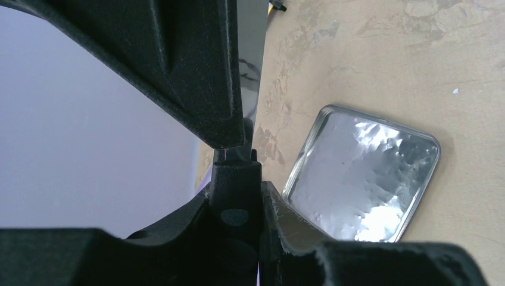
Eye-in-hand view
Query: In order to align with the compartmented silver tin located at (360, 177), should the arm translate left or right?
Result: right
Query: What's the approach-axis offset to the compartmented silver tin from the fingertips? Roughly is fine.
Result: 0.12 m
